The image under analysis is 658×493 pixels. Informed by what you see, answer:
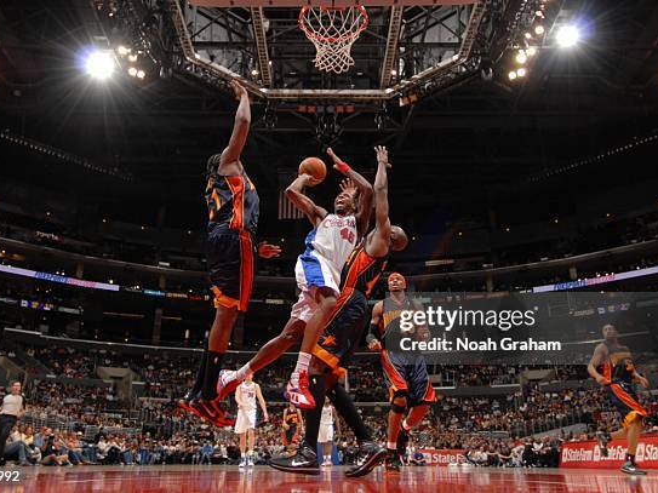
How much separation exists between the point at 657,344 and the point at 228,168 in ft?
90.8

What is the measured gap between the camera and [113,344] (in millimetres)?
30211

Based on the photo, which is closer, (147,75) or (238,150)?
(238,150)

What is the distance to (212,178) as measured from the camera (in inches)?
170

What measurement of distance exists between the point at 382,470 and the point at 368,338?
267cm

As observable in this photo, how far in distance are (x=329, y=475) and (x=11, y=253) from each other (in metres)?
30.0

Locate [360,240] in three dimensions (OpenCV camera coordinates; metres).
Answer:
(0.26, -0.05, 4.75)

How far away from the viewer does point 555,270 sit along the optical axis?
102 ft

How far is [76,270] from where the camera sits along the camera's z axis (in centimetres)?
3139

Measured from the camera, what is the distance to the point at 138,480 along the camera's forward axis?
197 inches

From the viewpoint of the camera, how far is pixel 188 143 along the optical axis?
1033 inches

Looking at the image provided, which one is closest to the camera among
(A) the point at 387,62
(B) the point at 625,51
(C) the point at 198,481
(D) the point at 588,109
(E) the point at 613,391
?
(C) the point at 198,481

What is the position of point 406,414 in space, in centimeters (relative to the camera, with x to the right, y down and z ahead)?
(89, 193, 670)

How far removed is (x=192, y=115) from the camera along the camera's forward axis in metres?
21.7

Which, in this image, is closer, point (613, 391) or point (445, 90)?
point (613, 391)

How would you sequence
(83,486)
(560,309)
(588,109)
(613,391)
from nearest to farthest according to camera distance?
1. (83,486)
2. (613,391)
3. (588,109)
4. (560,309)

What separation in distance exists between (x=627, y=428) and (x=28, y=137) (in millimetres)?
27851

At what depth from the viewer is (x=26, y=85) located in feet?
64.6

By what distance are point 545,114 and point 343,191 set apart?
2016 cm

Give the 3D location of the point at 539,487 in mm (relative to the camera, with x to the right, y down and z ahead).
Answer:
(1375, 1573, 3836)

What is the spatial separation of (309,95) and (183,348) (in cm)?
1990

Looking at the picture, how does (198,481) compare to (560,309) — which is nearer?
(198,481)

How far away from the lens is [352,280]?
457cm
